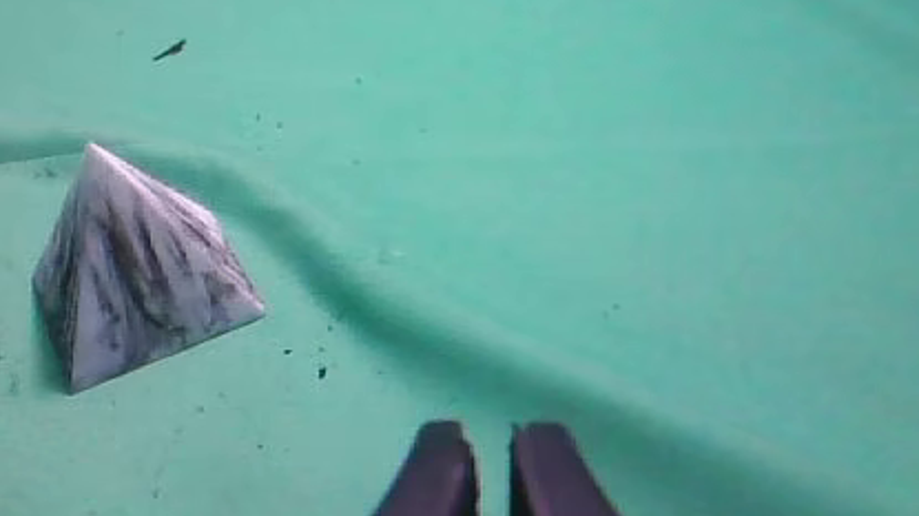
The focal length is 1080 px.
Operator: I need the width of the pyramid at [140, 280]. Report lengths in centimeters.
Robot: about 6 cm
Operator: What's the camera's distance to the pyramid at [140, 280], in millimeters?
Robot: about 308 mm
